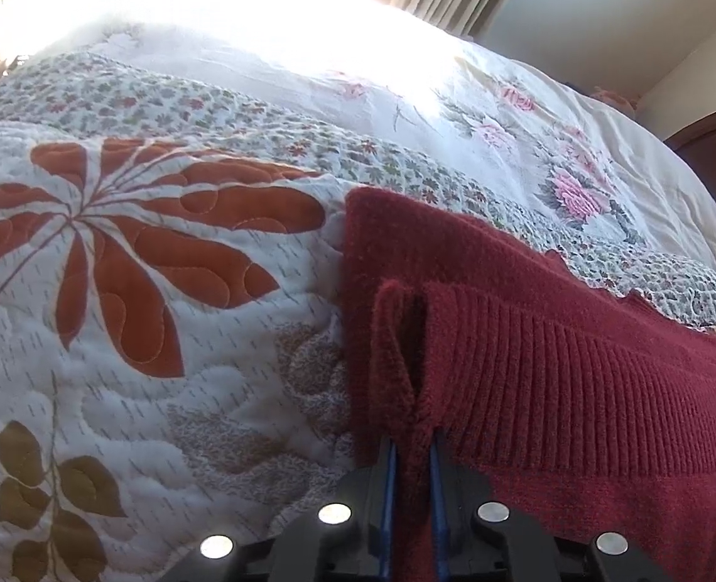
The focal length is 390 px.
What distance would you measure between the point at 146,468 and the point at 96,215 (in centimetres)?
9.7

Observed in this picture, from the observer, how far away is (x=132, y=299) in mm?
124

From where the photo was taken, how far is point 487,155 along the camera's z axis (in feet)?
2.049

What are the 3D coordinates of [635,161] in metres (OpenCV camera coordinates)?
(0.705, -0.370, 0.784)

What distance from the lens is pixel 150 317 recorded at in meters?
0.125

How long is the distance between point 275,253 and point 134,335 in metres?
0.064

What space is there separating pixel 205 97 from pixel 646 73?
206.9 cm

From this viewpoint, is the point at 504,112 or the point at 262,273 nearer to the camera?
the point at 262,273

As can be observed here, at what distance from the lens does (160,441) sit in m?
0.111

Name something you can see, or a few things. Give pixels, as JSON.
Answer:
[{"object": "red sweater", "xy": [569, 389]}]

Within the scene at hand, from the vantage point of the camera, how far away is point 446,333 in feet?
0.461

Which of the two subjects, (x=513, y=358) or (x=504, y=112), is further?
(x=504, y=112)

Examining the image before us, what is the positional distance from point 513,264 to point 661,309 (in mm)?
317

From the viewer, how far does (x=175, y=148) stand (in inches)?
6.57

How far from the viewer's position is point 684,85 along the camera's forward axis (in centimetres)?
114.8

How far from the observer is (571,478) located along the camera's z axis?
12.3 cm

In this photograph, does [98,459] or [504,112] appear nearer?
[98,459]

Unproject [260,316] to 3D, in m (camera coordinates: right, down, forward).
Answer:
(-0.036, 0.009, 0.140)
